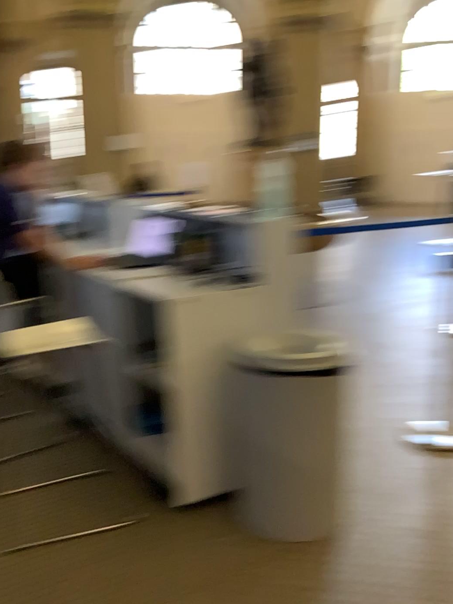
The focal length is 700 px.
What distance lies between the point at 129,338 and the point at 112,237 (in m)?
1.16

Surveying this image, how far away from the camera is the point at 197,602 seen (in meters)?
2.29

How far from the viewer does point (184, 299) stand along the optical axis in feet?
9.22

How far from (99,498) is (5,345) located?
2.74ft

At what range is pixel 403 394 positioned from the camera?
4.16m

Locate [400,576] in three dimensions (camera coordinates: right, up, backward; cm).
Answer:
(60, -96, -243)

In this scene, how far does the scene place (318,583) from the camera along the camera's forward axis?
2.40 metres

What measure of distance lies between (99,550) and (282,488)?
72 centimetres

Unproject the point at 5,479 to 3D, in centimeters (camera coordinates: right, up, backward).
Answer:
(-100, -80, -316)

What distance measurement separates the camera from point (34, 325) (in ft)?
9.47

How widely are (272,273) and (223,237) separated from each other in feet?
2.09

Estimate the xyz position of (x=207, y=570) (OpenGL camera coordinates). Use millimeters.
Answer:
(-68, -950, -2469)

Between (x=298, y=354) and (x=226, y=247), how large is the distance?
1042mm

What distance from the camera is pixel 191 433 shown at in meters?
2.82

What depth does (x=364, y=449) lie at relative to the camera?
346 cm

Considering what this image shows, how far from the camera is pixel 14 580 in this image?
2410mm

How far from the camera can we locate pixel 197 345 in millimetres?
2789
